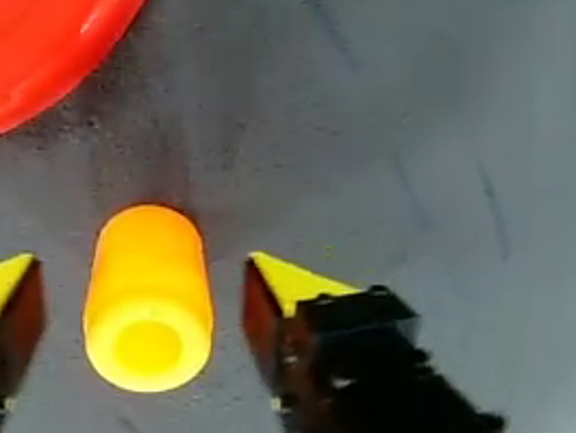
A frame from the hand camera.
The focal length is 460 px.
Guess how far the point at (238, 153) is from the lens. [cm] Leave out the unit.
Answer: 13.4
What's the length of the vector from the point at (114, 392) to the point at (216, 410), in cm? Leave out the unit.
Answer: 3.8
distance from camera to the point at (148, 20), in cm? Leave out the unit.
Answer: 11.6
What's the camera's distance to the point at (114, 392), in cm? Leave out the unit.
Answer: 14.8
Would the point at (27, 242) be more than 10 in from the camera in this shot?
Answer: no
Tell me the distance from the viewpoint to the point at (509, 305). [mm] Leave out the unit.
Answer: 188
